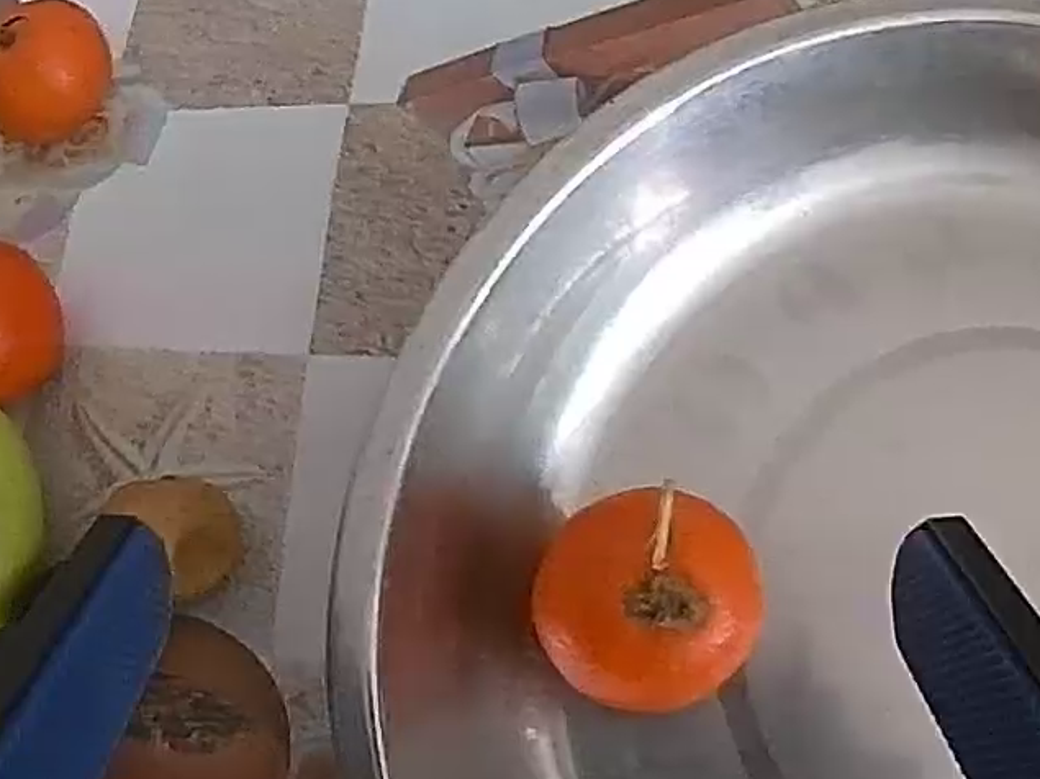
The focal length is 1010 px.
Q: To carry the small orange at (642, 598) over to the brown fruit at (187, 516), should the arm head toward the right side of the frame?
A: no
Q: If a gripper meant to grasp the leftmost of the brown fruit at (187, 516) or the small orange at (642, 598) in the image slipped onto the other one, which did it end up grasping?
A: the small orange
